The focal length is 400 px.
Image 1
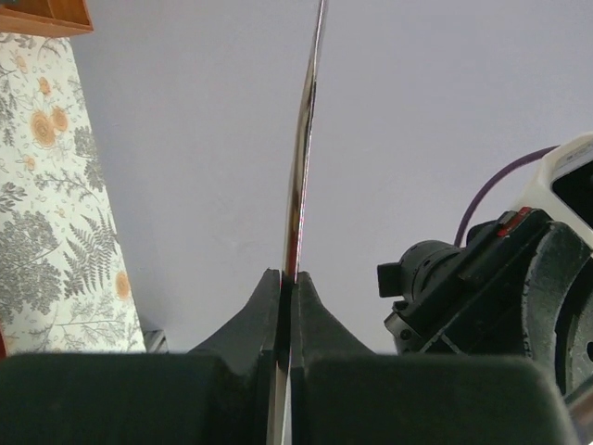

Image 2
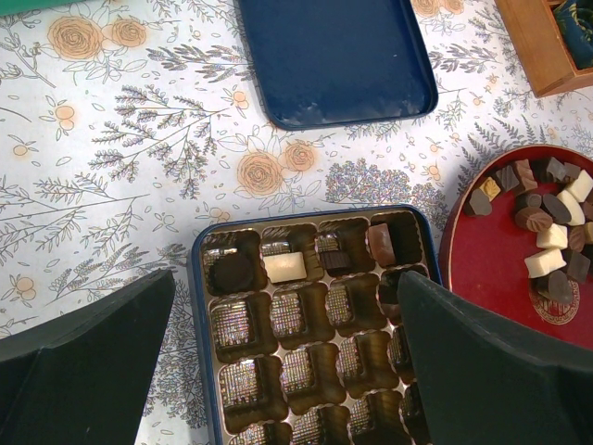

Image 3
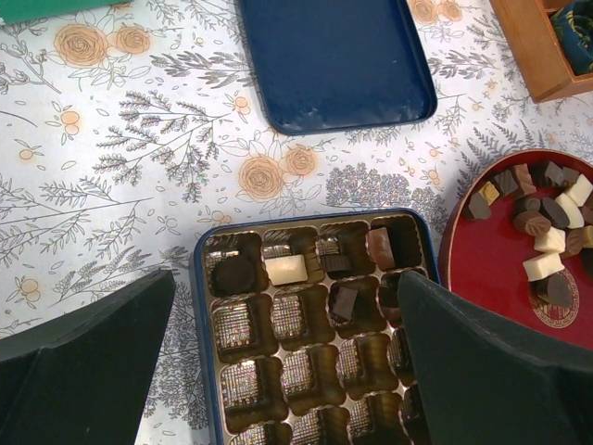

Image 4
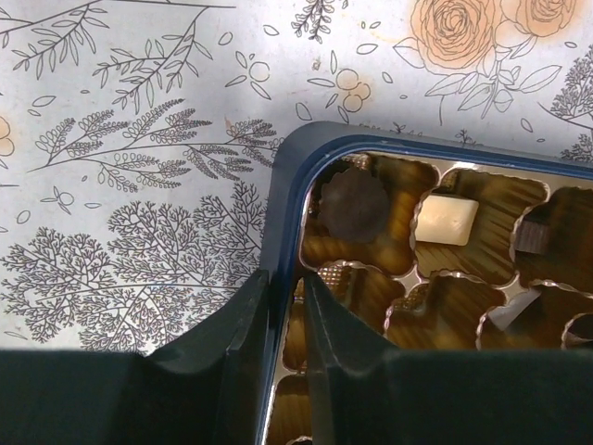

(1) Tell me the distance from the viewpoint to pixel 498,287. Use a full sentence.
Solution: The camera is separated from pixel 498,287 by 15.9 cm.
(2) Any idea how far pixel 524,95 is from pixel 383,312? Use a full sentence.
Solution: Between pixel 524,95 and pixel 383,312, the distance is 11.8 cm.
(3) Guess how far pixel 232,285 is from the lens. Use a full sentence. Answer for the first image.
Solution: Measured from the camera, pixel 232,285 is 68.1 cm away.
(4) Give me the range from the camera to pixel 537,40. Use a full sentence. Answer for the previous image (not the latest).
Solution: The distance between the lens and pixel 537,40 is 45.3 cm.
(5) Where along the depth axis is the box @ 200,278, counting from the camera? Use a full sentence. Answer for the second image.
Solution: By my estimate, the box @ 200,278 is 25.5 cm from the camera.
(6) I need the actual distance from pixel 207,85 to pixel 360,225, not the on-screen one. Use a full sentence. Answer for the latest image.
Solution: The straight-line distance between pixel 207,85 and pixel 360,225 is 8.3 cm.
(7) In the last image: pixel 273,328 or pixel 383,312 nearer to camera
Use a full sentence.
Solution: Of pixel 273,328 and pixel 383,312, the shallower in depth is pixel 273,328.
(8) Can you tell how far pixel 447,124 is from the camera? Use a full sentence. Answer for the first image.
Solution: From the lens, pixel 447,124 is about 61.6 cm away.
